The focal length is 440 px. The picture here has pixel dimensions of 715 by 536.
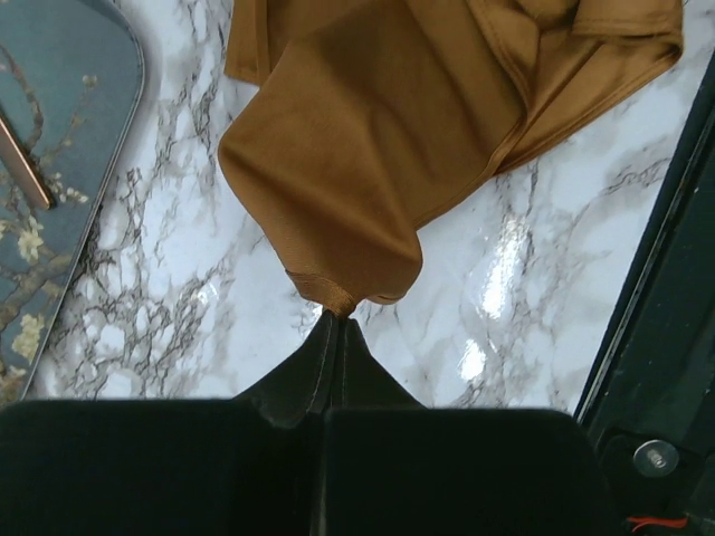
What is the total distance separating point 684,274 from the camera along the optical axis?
28.9 cm

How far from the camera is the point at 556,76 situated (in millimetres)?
264

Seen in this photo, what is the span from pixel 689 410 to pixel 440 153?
258 millimetres

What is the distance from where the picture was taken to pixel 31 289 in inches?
13.36

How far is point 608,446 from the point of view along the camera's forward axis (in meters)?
0.320

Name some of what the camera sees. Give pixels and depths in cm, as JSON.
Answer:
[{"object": "napkin", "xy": [374, 168], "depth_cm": 19.7}]

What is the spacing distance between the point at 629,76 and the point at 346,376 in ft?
0.915

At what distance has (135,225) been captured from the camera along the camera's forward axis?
32.3 cm

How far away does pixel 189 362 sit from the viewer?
34.5 centimetres

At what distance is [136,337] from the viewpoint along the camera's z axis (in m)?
0.345

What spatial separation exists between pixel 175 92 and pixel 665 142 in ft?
1.059

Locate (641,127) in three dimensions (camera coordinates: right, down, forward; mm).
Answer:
(177, -91, 272)

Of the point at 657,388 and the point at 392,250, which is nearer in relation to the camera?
the point at 392,250

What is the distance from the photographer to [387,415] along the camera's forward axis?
3.3 cm

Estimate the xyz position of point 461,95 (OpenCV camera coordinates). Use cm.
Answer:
(6.2, -10.9, 26.7)

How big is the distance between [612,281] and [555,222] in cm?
5.8

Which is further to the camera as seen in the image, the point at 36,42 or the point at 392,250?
the point at 36,42

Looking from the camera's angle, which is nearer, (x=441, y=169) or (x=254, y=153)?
(x=254, y=153)
